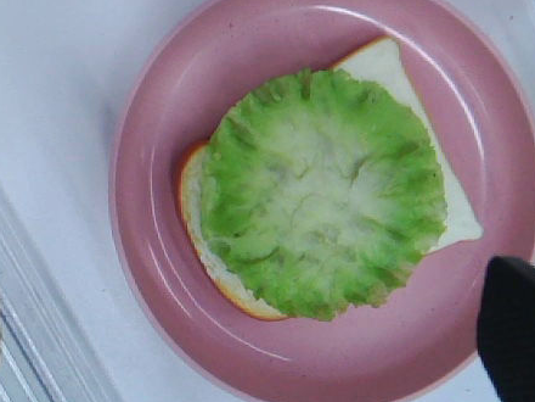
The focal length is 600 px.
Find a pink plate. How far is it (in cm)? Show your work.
Location: (369, 359)
Edge pixels: (209, 376), (437, 0)
Size in the image = √((437 − 209)² + (376 − 0)²) = 440 px
Actual size ≈ 20.8 cm
Depth = focal length × actual size / size in the image = 600 × 20.8 / 440 = 28.4 cm
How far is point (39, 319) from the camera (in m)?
0.299
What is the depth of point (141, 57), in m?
0.305
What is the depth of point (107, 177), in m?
0.303
